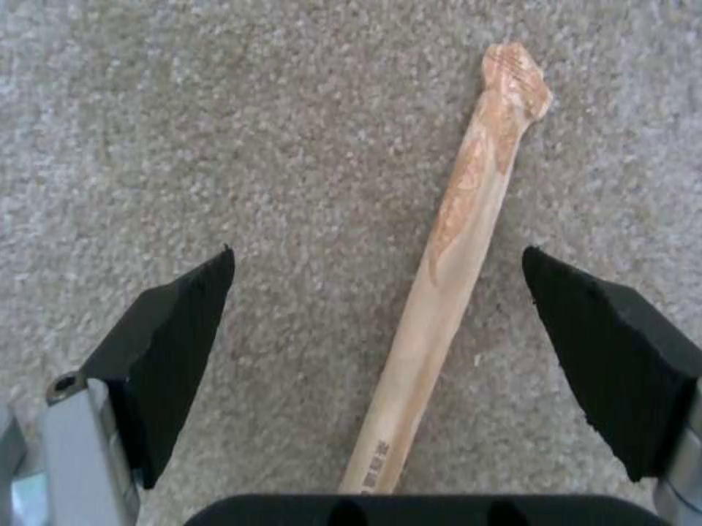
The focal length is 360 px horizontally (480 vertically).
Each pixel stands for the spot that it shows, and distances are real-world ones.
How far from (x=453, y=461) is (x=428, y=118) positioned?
0.308 feet

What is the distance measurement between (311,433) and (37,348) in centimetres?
10.8

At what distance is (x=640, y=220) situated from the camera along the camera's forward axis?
12.5 centimetres

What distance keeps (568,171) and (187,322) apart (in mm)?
131

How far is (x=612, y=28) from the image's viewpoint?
0.411 ft

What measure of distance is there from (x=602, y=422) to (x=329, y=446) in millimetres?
85

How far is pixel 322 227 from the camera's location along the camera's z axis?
0.130 metres

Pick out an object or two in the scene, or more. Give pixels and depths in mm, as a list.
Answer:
- wooden stick (446, 269): 114 mm

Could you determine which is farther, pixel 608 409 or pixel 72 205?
pixel 72 205

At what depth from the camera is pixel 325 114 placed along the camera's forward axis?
13.0 centimetres

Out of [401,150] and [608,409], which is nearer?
[608,409]

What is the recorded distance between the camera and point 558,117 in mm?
126

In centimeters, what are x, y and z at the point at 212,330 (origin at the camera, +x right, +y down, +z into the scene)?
(-4.3, 1.6, 11.0)

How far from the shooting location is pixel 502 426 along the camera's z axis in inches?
5.03

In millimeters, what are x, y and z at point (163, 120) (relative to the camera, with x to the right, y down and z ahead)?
(-71, -40, 132)

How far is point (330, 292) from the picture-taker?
130 mm

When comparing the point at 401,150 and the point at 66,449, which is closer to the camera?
the point at 66,449

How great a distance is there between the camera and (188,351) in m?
0.094
